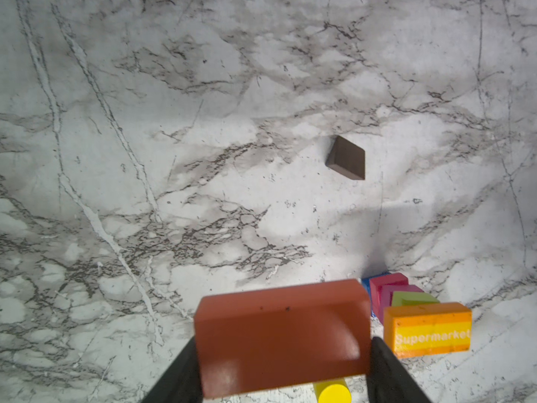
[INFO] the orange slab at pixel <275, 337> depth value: 9 centimeters
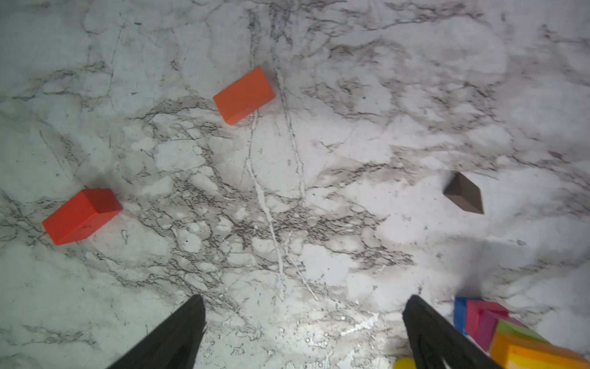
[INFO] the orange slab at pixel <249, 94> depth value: 22 centimeters
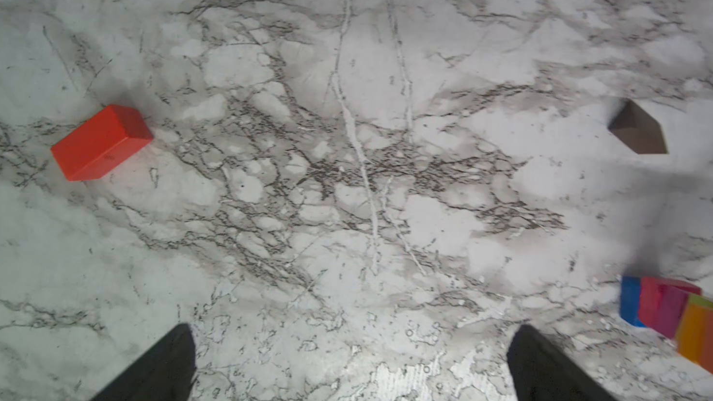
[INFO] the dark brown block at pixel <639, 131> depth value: 23 centimeters
